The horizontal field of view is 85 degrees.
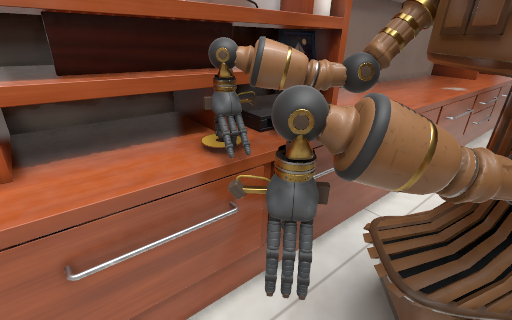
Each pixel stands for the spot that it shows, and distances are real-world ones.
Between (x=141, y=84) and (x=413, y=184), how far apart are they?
622 mm

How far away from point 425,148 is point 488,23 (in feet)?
1.012

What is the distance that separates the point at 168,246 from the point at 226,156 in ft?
0.870

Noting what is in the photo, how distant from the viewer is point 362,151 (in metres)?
0.326

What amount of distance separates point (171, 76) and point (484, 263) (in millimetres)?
854

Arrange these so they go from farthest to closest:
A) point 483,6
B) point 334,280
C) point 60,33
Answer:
point 334,280 → point 60,33 → point 483,6

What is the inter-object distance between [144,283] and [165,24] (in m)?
0.675

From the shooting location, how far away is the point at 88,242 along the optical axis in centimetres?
54.3

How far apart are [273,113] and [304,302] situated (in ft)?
2.434

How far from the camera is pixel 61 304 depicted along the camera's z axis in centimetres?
55.1

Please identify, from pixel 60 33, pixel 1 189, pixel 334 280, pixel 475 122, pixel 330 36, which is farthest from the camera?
pixel 475 122

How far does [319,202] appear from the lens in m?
0.415

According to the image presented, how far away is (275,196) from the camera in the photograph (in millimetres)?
395

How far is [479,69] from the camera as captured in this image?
49.1 centimetres

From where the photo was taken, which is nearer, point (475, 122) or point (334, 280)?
point (334, 280)

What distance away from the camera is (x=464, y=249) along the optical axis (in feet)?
2.145

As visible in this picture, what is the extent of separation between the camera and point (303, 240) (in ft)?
1.279

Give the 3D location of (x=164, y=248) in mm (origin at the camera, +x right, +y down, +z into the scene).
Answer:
(-219, 212, 666)

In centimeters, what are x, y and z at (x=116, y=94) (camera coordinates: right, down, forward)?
(-32.8, -15.4, 65.4)

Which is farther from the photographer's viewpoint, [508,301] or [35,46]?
[35,46]

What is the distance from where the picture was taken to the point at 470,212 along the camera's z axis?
2.274 feet

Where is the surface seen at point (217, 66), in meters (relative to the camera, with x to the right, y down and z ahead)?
(-0.094, -0.227, 0.676)

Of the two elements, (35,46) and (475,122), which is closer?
(35,46)
